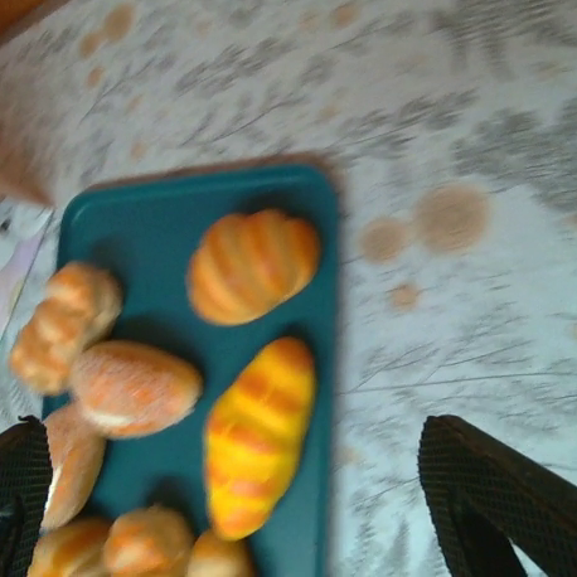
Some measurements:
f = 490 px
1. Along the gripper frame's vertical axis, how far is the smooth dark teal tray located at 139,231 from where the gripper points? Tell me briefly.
Move 7.7 cm down.
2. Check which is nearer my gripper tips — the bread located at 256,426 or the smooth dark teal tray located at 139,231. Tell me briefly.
The closer one is the bread.
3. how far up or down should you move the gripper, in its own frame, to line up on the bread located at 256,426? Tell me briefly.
Move 13.7 cm down.
